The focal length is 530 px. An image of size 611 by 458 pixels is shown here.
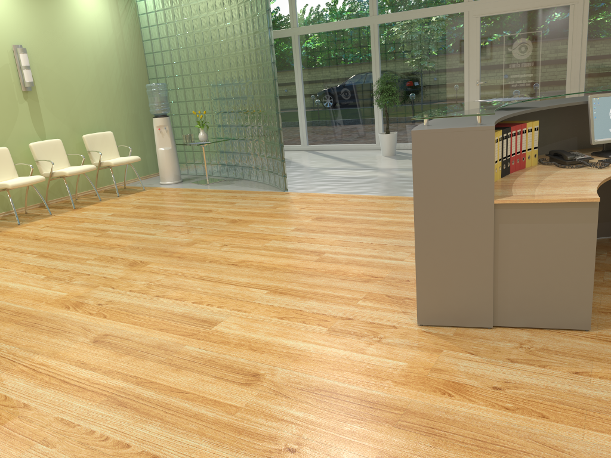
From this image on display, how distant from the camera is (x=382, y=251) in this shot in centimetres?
422

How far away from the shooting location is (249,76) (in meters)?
7.21

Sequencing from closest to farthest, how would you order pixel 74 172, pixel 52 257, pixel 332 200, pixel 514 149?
pixel 514 149
pixel 52 257
pixel 332 200
pixel 74 172

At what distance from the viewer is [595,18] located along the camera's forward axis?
765cm

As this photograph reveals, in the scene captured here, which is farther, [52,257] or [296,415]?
[52,257]

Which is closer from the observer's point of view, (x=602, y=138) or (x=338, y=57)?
(x=602, y=138)

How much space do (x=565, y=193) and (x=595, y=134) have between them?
109 cm

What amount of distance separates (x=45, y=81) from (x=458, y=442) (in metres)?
7.26

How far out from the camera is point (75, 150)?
304 inches

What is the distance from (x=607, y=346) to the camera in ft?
8.42

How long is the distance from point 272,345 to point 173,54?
6710 mm

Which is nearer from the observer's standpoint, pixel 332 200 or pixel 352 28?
pixel 332 200

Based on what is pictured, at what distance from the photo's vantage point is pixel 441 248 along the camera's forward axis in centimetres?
277

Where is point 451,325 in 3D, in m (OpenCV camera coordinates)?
(0.79, 0.52, 2.88)

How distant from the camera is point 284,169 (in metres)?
6.79

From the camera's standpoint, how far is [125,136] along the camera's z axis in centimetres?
847

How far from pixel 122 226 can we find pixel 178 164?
2.64 m

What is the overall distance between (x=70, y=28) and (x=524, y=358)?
7.50 m

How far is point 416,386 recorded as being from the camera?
7.81 feet

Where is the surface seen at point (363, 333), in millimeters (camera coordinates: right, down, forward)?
(319, 575, 2905)

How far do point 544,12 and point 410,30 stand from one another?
6.91 ft

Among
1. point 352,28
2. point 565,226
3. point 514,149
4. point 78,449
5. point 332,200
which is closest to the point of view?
point 78,449

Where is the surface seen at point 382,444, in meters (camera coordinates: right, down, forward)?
(0.30, 0.82, 2.02)
